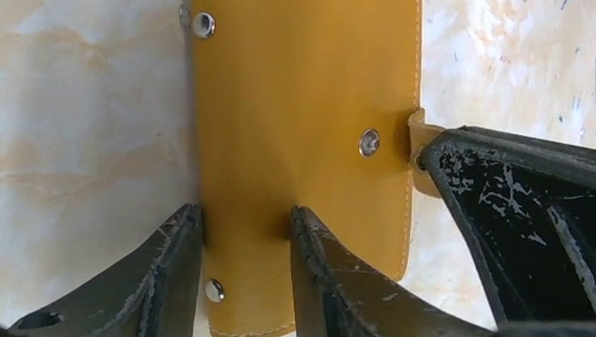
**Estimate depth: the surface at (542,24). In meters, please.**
0.256 m

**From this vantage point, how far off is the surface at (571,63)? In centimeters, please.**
28.0 cm

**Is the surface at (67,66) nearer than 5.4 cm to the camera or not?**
No

